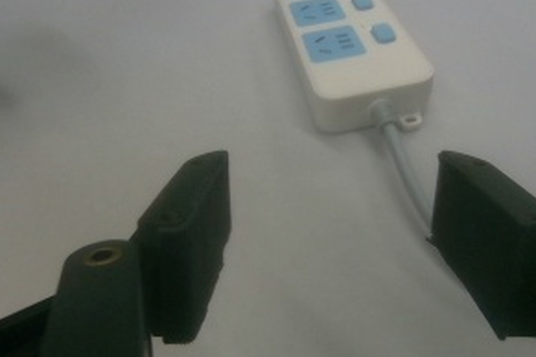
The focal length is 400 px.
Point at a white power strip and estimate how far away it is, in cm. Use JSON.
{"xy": [365, 63], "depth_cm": 23.5}
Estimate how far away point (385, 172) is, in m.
0.22
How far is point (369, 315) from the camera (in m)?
0.17
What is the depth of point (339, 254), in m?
0.19
